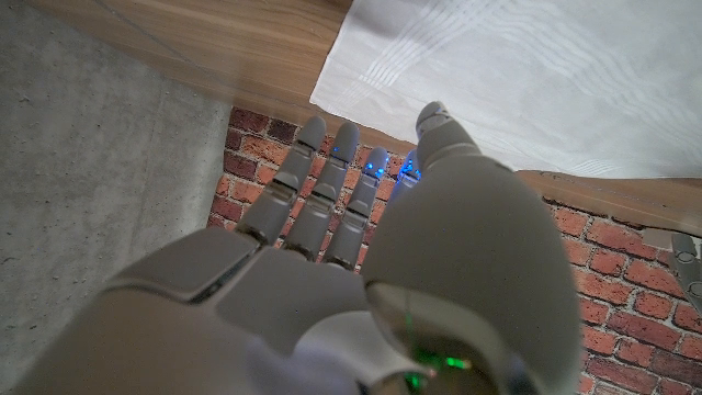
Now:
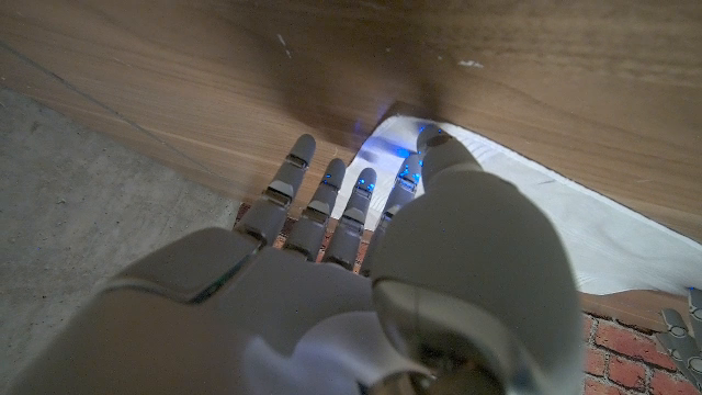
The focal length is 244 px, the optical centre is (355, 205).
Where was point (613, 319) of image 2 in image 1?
[609, 217]
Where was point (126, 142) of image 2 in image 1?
[74, 20]
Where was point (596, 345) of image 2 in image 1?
[586, 239]
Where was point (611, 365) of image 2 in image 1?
[595, 256]
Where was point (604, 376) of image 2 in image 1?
[586, 265]
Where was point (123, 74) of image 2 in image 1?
out of view
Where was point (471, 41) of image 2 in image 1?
out of view
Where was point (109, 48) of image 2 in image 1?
out of view
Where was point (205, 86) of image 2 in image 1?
out of view
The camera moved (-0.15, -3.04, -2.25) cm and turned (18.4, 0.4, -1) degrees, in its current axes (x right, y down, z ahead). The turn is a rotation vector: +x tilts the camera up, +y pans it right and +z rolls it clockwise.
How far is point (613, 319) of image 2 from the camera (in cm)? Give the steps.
Match in image 1: (609, 217)
Lens distortion: small, but non-square pixels can throw off triangulation
Depth by eye ≈ 65.5 cm
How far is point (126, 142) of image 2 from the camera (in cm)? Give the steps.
Match in image 1: (74, 20)
Lens distortion: small, but non-square pixels can throw off triangulation
Depth by eye ≈ 48.3 cm
